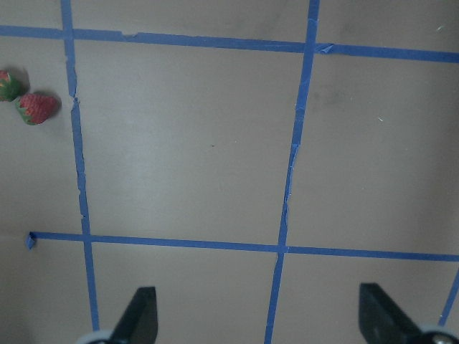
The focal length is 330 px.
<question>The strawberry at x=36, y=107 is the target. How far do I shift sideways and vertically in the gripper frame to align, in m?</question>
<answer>Left: 0.213 meters / up: 0.105 meters.</answer>
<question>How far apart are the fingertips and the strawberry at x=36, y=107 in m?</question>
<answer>0.303 meters.</answer>
